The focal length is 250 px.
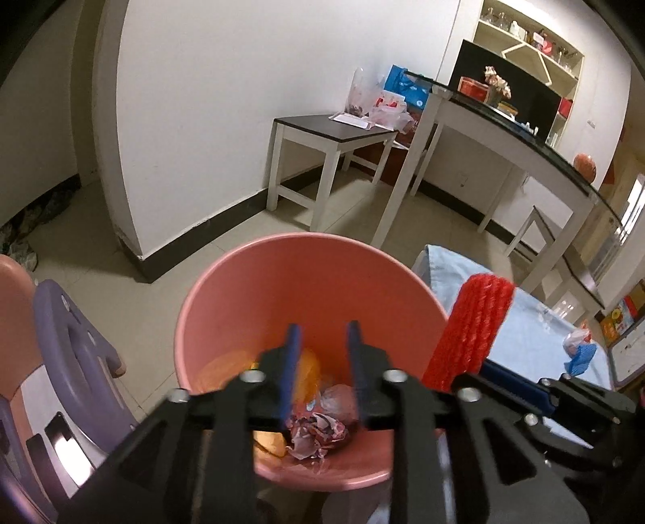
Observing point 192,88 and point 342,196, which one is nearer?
point 192,88

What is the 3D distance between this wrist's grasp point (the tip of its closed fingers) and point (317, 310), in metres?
0.165

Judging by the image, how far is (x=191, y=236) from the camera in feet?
2.676

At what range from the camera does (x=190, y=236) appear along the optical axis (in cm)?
80.7

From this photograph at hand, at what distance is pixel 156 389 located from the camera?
1.640ft

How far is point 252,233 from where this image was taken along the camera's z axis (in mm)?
1031

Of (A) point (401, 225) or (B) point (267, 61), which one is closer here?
(B) point (267, 61)

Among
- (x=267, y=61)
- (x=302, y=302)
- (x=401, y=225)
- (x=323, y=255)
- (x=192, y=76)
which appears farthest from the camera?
(x=401, y=225)

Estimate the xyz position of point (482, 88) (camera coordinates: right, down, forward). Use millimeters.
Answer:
(932, -1044, 942)

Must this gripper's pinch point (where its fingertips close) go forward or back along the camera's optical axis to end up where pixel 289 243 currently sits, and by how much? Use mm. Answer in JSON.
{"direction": "forward", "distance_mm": 112}

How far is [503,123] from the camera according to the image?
44.8cm

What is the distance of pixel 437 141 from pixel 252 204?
129.7 cm

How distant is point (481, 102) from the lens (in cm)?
39.2

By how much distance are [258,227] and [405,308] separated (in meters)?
0.933

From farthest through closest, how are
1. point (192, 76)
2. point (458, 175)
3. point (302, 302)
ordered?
point (458, 175) > point (192, 76) > point (302, 302)

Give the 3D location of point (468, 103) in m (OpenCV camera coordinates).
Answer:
(0.386, -0.432, 0.471)

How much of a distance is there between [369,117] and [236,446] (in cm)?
163.7

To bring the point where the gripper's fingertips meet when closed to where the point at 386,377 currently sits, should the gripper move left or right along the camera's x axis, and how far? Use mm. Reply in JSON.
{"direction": "right", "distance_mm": 22}

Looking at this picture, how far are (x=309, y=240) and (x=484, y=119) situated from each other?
66.0 cm

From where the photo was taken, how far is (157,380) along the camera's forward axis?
52.0cm

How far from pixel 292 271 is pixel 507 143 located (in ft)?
2.327

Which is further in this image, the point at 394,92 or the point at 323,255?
the point at 394,92

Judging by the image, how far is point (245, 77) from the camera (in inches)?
24.41

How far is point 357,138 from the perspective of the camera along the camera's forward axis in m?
0.923

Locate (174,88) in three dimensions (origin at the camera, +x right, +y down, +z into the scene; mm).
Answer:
(-397, -474, 442)

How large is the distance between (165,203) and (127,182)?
16.6 centimetres

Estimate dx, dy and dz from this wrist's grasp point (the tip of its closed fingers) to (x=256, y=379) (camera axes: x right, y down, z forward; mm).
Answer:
(-23, 5, -53)
